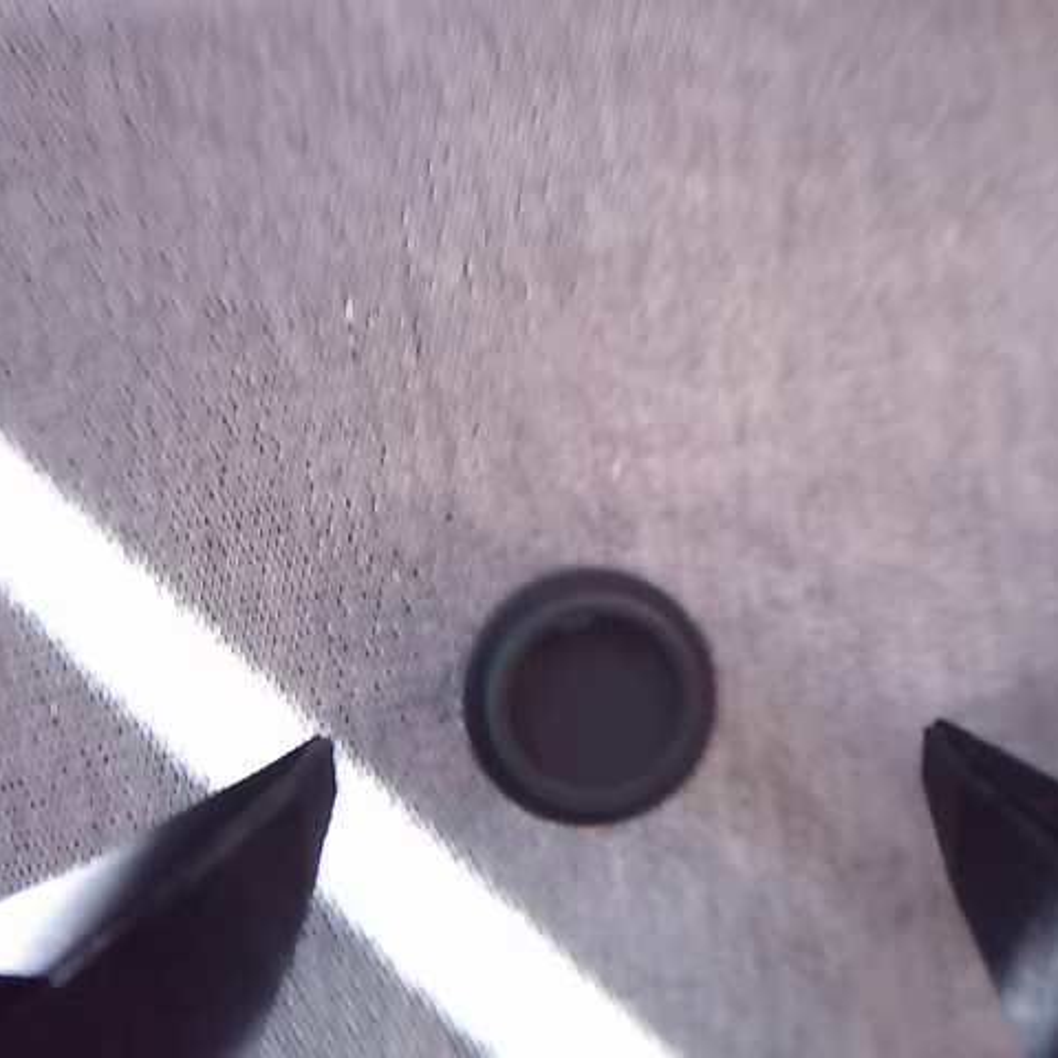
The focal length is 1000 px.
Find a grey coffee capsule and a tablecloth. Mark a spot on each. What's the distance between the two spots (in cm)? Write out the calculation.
Grey coffee capsule: pixel (591, 697), depth: about 13.9 cm
Tablecloth: pixel (754, 333), depth: about 17.9 cm
Offset in the image plane: about 6.5 cm
Depth offset = 17.9 - 13.9 = 4.0 cm
Distance = sqrt(offset in the image plane^2 + depth offset^2) = sqrt(6.5^2 + 4.0^2) = 7.6 cm
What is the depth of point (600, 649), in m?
0.139
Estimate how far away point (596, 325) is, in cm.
17.5
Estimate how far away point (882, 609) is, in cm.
18.4
